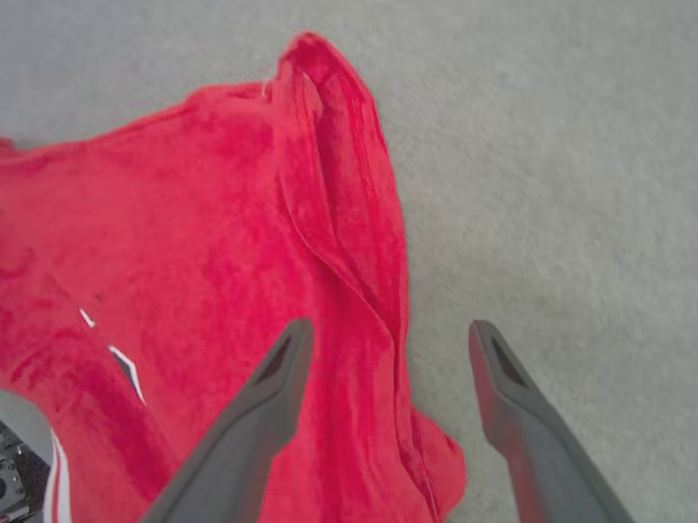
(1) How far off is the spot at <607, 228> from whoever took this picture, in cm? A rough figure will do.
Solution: In camera coordinates, the spot at <607, 228> has a depth of 19 centimeters.
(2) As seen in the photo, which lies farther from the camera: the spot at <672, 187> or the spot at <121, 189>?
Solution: Between the spot at <672, 187> and the spot at <121, 189>, the object deeper in the scene is the spot at <121, 189>.
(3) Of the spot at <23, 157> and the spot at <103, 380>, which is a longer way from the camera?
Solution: Of the pair the spot at <23, 157> and the spot at <103, 380>, the one farther out is the spot at <23, 157>.
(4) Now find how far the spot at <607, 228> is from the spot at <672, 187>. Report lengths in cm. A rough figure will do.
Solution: The spot at <672, 187> and the spot at <607, 228> are 4 centimeters apart.
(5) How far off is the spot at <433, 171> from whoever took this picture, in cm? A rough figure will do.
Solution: From where the picture was taken, the spot at <433, 171> is about 22 centimeters away.
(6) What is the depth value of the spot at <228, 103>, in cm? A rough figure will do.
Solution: Looking through the camera, the spot at <228, 103> is about 23 centimeters away.
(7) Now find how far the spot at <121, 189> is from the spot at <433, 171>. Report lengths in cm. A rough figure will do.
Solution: The spot at <433, 171> and the spot at <121, 189> sit about 17 centimeters from each other.
